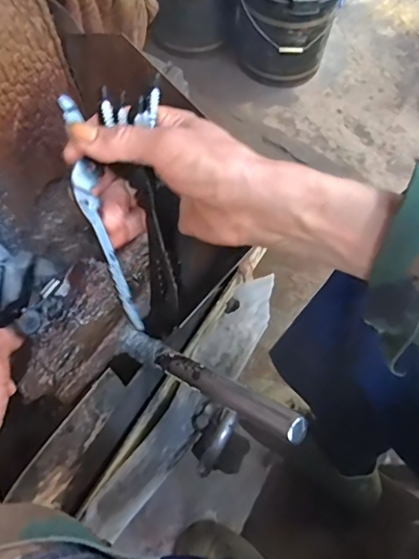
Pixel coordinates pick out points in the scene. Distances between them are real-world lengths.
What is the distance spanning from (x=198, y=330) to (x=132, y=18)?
0.433 m

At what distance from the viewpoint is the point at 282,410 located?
0.318 metres

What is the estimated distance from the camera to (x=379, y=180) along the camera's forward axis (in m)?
1.557

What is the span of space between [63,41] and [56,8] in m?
0.035

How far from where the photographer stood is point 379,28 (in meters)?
1.924

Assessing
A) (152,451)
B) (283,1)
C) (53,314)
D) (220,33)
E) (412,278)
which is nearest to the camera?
(412,278)

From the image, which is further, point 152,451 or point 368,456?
point 368,456

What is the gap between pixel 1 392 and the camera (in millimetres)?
336

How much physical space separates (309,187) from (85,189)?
0.137 m

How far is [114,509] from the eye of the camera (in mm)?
514

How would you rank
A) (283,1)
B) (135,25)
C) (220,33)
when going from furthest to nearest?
(220,33) → (283,1) → (135,25)

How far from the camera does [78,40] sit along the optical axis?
0.491m

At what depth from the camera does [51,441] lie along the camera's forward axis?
0.363 metres

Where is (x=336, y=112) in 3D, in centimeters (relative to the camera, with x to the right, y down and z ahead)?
(47.2, -62.5, 168.8)

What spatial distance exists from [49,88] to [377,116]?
4.834ft

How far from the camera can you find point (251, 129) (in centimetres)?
163.1

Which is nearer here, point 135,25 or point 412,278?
point 412,278

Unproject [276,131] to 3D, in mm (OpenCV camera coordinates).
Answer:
(241, -529, 1622)

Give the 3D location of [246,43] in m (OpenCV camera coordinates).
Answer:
(0.141, -0.889, 1.687)

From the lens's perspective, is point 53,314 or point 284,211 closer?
point 284,211

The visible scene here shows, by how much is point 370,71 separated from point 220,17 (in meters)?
0.639

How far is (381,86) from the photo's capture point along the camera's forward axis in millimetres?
1761

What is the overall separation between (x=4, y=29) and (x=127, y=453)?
16.97 inches
